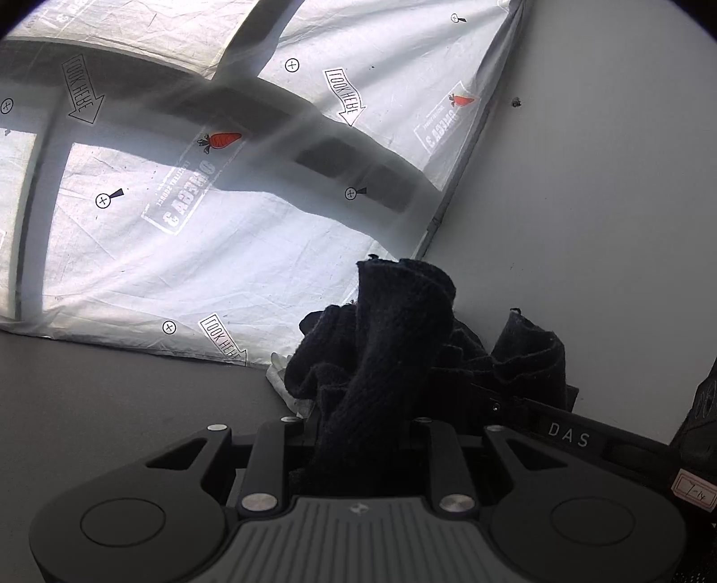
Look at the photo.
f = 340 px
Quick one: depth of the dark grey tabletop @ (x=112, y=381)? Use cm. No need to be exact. 44 cm
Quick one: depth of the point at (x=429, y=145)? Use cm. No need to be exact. 68 cm
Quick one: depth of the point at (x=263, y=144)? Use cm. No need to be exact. 51 cm
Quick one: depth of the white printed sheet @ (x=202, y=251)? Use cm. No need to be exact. 56 cm
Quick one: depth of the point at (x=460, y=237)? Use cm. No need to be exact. 76 cm
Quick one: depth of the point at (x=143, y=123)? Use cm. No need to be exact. 38 cm
